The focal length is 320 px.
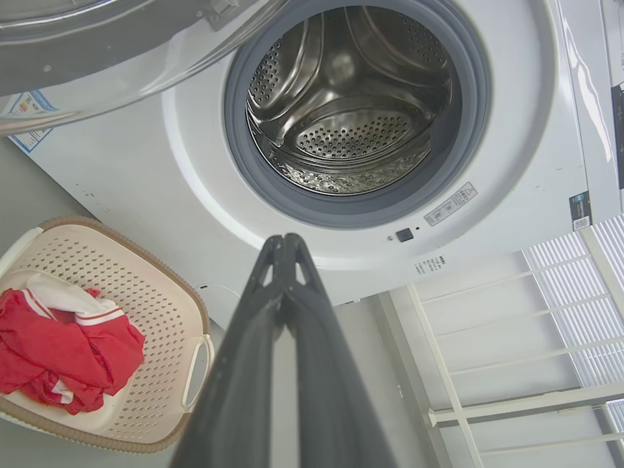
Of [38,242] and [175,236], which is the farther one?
[175,236]

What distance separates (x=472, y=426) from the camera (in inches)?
72.17

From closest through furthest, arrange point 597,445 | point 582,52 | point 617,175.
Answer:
point 582,52
point 617,175
point 597,445

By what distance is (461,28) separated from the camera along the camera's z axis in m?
0.357

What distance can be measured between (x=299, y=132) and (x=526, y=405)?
1.845 m

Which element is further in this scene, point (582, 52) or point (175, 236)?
point (175, 236)

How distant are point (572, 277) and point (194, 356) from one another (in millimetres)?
1924

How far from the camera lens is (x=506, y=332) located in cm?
181.3

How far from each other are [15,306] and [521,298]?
2084 millimetres

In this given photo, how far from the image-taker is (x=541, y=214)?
48.1cm

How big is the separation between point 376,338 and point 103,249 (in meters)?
1.544

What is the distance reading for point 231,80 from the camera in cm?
40.6

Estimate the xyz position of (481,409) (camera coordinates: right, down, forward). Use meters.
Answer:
(0.920, 0.960, 1.805)

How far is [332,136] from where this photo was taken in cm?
83.8

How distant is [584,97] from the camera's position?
1.249ft

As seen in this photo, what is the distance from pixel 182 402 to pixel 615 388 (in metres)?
2.009

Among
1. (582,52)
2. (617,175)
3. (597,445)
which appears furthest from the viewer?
(597,445)

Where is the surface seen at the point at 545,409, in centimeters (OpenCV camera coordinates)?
(119.0, 89.5, 168.4)

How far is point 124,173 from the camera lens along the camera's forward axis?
0.482m

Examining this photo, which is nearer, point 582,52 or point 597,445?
point 582,52

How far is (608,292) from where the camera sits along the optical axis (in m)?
1.612

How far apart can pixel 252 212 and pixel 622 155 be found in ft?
1.713

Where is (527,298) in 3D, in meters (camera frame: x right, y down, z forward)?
(1.151, 0.343, 1.780)
